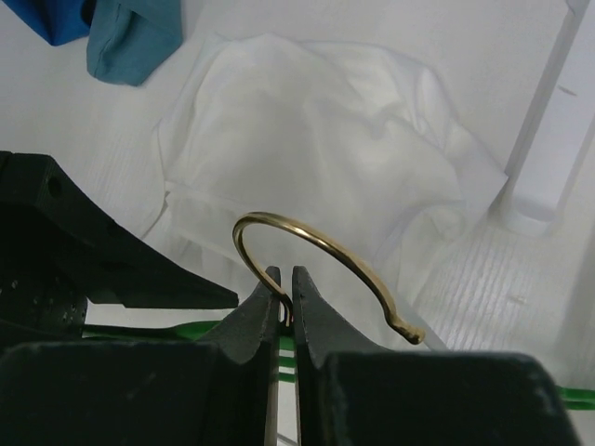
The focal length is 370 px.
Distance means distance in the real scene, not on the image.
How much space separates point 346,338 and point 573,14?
0.307m

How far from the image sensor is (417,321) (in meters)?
0.273

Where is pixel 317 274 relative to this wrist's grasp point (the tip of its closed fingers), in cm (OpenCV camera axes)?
(2.0, 1.8, 14.1)

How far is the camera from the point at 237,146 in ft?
1.003

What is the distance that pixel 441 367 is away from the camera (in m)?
0.033

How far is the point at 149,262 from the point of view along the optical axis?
0.536 feet

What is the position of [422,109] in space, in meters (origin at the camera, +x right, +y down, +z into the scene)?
(0.095, -0.089, 0.276)

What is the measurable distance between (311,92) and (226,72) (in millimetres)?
69

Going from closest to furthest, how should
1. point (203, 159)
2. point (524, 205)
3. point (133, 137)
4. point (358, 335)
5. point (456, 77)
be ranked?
point (358, 335) → point (524, 205) → point (456, 77) → point (203, 159) → point (133, 137)

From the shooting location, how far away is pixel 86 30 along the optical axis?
0.339 m

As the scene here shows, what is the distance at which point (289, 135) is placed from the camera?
11.80 inches

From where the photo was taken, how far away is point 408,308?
0.275 m

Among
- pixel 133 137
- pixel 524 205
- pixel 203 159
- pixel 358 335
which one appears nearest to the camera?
pixel 358 335

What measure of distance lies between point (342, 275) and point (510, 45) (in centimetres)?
21.0

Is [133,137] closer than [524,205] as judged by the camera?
No

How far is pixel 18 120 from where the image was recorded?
0.366 m

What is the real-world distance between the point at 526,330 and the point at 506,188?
0.102m

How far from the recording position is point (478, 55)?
0.269 m

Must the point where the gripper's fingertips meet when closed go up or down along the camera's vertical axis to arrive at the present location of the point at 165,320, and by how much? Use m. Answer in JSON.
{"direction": "down", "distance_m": 0.064}

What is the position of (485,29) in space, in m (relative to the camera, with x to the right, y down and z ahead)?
(0.140, -0.147, 0.268)

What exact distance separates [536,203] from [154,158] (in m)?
0.306

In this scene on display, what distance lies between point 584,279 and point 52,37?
1.641 ft

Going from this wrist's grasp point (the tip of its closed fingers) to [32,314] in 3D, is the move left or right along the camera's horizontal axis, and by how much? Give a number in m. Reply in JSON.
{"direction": "left", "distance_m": 0.099}

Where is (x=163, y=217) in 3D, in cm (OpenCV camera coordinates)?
(-12.0, -0.7, 32.5)

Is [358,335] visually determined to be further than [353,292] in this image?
No

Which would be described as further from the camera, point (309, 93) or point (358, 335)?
point (309, 93)

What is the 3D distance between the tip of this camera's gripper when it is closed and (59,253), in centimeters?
9.2
